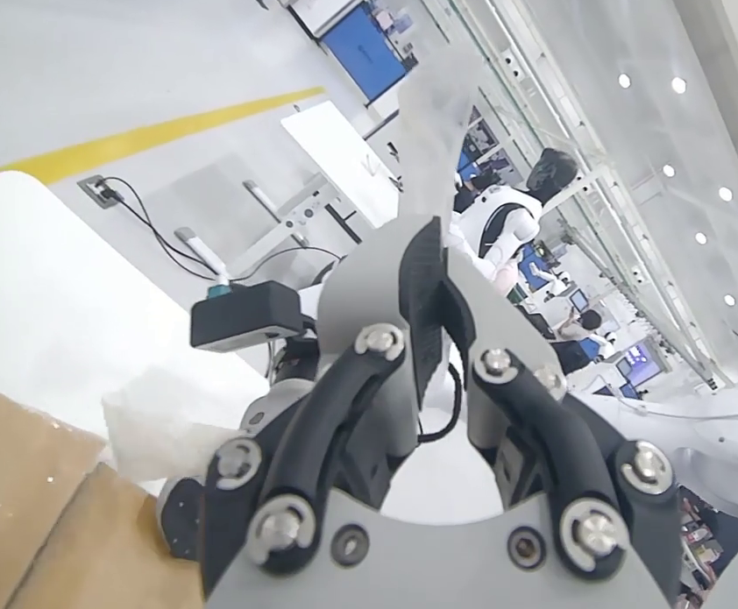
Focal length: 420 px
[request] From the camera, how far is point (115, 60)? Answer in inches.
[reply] Roughly 79.8 in.
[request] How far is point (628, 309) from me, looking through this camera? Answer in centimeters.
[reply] Roughly 561.2 cm.
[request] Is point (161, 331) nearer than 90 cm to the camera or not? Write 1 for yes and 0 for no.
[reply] 1
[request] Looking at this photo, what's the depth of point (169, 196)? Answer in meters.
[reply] Roughly 1.843 m.
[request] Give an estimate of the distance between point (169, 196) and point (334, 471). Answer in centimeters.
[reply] Roughly 201.1 cm.
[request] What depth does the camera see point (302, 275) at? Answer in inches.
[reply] Roughly 91.7 in.
